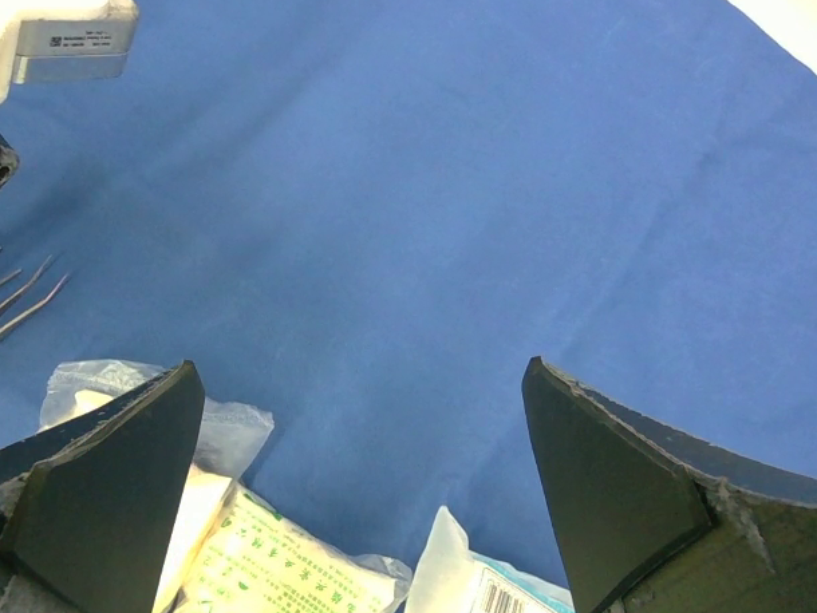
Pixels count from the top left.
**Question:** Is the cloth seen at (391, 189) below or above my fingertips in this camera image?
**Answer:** above

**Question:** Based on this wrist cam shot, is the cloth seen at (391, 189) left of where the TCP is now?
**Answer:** no

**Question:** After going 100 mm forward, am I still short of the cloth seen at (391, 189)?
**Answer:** yes

